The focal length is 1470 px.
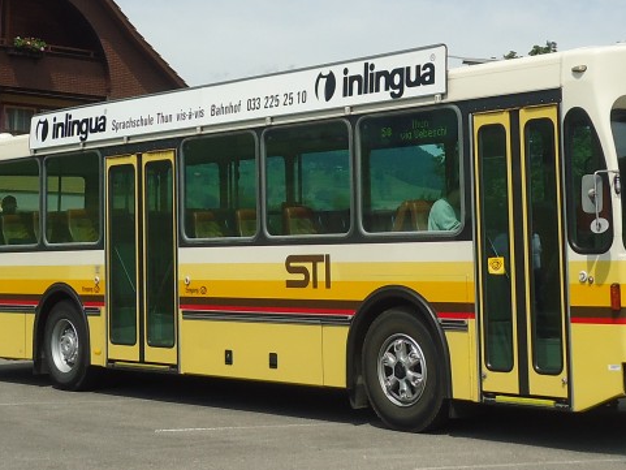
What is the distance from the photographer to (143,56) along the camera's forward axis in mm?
43529

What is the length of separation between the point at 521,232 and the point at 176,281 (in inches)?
192

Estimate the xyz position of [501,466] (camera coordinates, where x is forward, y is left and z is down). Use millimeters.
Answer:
(10218, -1285, 1567)

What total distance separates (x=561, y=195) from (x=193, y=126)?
5.02 metres

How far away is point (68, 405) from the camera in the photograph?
15184 millimetres

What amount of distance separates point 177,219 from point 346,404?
2.50 metres

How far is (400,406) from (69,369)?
5.75 meters

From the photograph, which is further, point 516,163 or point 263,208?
point 263,208

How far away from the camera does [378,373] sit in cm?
1243

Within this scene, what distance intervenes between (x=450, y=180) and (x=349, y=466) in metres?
2.60

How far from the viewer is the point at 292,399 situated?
51.1 ft

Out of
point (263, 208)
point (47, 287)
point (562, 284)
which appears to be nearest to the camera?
point (562, 284)

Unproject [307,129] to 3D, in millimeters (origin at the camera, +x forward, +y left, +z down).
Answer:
(13259, 46, -950)

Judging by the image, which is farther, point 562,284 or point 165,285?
point 165,285

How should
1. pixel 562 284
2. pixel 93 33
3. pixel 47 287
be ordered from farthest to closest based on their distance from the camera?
pixel 93 33
pixel 47 287
pixel 562 284

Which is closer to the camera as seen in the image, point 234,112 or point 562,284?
point 562,284

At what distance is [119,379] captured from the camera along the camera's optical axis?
18.0 metres

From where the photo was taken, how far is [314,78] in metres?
13.2

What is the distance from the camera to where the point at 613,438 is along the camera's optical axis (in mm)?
11722

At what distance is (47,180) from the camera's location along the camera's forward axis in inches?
669

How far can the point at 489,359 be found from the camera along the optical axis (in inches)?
445

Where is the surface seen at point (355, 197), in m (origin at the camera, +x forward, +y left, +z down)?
(12.68, -0.37, -0.33)

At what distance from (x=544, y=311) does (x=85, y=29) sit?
33.6 meters
